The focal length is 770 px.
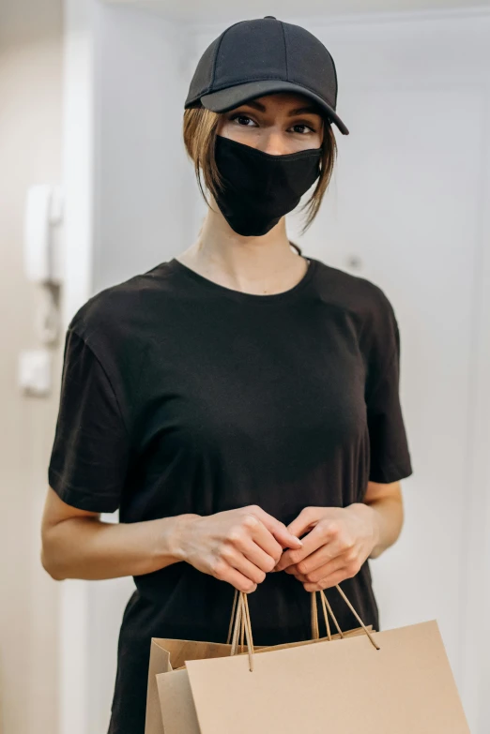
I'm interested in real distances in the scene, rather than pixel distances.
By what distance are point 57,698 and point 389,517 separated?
1024 mm

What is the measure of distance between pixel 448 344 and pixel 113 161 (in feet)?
2.63

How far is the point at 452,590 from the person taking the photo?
1.69 meters

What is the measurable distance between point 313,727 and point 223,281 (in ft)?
1.89

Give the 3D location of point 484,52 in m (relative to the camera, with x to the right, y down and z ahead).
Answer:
(0.49, -0.64, 1.57)

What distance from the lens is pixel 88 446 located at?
103cm

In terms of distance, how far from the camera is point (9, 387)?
185 centimetres

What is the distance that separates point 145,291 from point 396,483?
52 cm

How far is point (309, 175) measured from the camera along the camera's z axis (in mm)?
1023

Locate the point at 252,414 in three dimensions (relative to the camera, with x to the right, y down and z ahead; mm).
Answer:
(9, 62, 1003)

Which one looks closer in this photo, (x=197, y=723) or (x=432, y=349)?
(x=197, y=723)

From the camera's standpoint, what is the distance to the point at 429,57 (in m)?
1.60

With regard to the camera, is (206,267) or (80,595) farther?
(80,595)

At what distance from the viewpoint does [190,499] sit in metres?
1.02

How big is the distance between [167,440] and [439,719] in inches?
18.4

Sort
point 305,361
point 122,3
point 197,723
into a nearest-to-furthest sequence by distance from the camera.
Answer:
point 197,723
point 305,361
point 122,3

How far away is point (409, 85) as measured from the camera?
161 centimetres

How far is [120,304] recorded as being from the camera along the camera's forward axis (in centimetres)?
104

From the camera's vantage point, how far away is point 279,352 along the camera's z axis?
1.05 meters

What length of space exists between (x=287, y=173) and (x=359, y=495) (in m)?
0.47

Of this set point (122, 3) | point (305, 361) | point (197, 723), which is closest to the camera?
point (197, 723)

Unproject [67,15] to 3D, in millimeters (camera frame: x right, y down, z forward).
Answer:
(-362, -717, 1577)

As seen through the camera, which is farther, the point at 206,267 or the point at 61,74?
the point at 61,74
